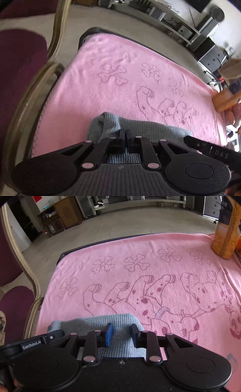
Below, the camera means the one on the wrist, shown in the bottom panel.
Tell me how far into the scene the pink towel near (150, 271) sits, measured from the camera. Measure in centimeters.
about 25.7 centimeters
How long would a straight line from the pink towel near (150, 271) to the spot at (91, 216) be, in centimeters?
about 205.0 centimeters
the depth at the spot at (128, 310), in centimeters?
about 22.2 centimeters
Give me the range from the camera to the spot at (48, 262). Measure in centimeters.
about 118.6 centimeters
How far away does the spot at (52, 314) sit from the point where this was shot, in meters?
about 0.257 meters
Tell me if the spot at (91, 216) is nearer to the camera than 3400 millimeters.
yes
